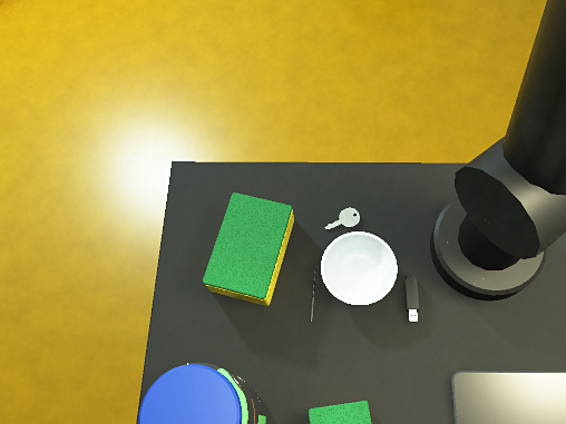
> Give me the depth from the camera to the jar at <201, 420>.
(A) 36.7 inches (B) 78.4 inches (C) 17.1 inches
C
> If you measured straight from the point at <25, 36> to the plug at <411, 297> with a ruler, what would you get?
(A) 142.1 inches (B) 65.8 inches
B
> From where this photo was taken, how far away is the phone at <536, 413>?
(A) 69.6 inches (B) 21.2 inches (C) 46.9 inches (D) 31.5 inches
B
